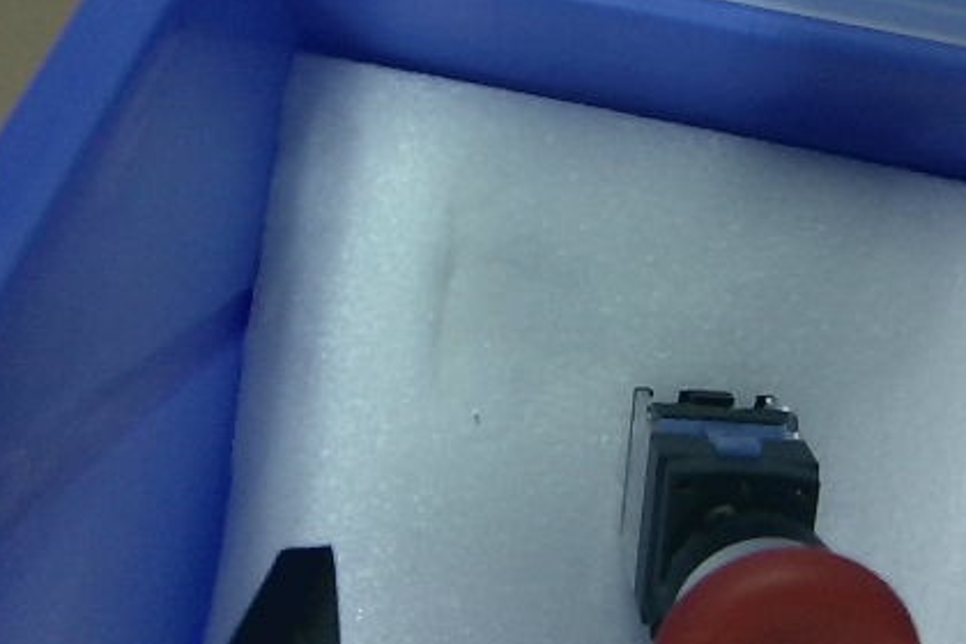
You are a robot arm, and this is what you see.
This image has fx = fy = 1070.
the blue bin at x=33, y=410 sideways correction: left 8.4 centimeters
